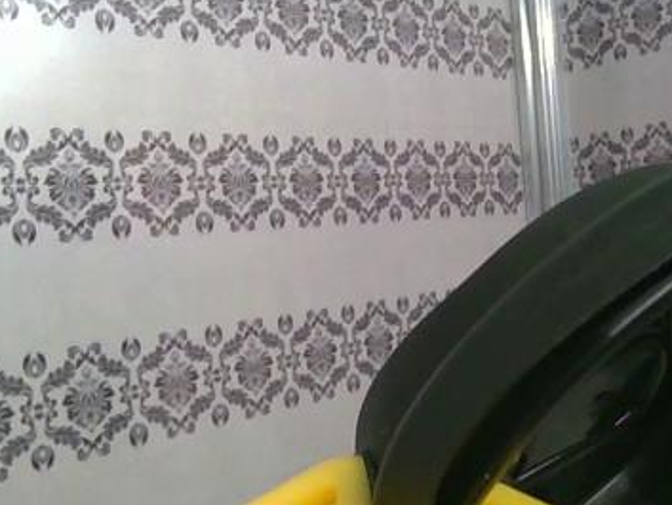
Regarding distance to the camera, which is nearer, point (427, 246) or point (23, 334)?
point (23, 334)

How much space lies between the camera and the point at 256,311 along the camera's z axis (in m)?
0.56

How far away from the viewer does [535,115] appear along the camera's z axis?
74.1 cm

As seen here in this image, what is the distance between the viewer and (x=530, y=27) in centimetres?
73.9

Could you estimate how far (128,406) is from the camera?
497mm

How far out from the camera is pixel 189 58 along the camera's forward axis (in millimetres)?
532

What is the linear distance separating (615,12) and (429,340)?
2.262 feet

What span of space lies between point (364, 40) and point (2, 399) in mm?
385

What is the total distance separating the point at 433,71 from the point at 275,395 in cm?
32.2

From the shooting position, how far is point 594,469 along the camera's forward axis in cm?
12.5

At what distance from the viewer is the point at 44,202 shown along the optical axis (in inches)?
18.52

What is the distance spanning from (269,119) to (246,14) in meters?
0.08

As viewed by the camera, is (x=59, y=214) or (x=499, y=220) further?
(x=499, y=220)

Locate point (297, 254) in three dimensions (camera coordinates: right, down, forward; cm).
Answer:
(-2.8, 0.1, 58.1)

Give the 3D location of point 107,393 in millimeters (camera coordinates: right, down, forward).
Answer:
(-144, 89, 489)

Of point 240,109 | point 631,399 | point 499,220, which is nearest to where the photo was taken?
point 631,399

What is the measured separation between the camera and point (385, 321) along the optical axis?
0.63 meters
